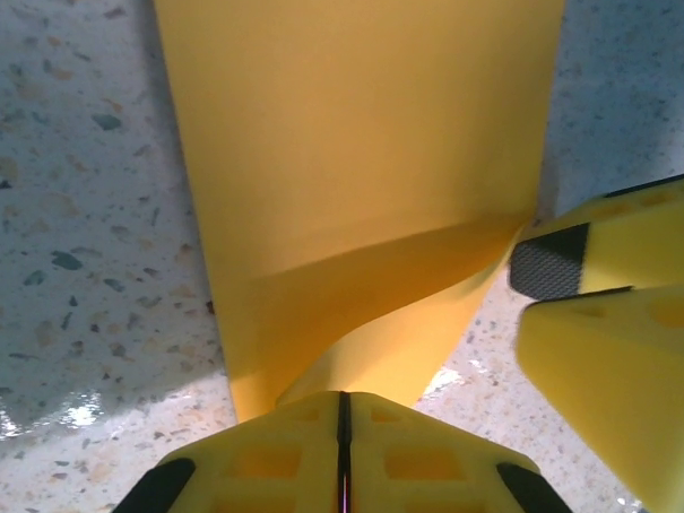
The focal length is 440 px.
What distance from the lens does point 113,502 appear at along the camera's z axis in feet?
0.330

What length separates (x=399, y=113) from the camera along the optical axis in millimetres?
100

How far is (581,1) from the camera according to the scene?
12.0cm

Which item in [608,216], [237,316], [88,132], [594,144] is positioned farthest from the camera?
[594,144]

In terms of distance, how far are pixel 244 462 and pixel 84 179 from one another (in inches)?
2.21

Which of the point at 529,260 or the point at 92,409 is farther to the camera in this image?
the point at 529,260

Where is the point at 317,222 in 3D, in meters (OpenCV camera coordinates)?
(-0.006, -0.008, 0.099)

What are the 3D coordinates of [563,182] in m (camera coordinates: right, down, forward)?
(0.071, -0.024, 0.141)

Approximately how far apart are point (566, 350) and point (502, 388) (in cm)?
8.2

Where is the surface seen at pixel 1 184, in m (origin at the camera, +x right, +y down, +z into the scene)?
(-0.057, -0.012, 0.072)

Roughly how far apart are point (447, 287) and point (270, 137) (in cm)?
6.3

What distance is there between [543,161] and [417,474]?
0.335 ft

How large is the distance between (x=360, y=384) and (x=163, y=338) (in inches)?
1.97

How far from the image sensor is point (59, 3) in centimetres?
6.8

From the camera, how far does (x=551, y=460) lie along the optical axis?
0.199m

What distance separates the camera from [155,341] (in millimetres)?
93

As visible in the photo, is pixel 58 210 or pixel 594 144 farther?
pixel 594 144

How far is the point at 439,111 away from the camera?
10.5 cm

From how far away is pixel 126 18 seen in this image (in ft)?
0.239

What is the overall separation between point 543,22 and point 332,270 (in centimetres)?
8.6

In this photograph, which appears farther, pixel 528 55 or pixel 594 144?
pixel 594 144

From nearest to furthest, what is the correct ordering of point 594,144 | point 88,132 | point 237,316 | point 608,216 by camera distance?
point 88,132, point 237,316, point 608,216, point 594,144

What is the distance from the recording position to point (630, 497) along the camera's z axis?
10.36 inches
